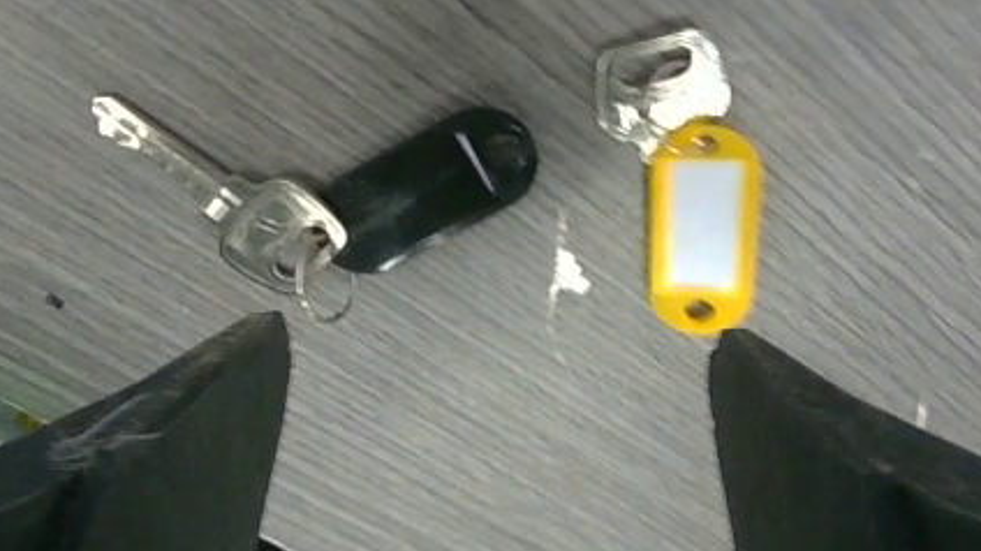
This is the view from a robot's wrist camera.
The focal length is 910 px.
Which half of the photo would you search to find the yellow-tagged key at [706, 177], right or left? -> right
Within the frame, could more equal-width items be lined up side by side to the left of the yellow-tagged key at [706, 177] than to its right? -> yes
